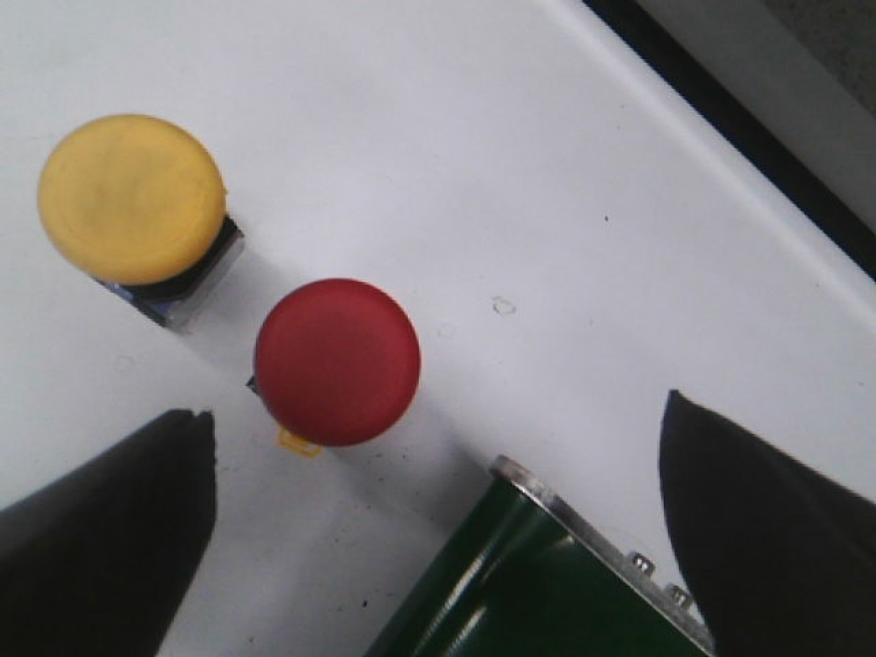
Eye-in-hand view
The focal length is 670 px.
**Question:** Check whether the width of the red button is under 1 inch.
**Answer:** nope

